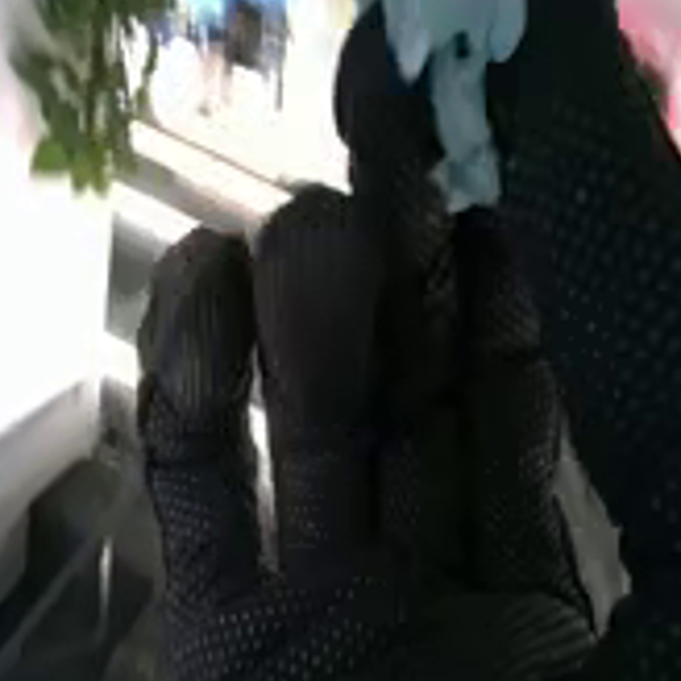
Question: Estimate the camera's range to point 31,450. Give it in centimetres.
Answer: 308.7 cm

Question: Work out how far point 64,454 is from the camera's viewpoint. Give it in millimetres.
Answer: 3355 mm

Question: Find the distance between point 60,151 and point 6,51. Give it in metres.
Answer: 0.361 m

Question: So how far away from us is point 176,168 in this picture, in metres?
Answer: 3.616 m

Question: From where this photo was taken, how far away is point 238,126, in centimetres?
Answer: 363.2 cm

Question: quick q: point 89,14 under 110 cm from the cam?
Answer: no

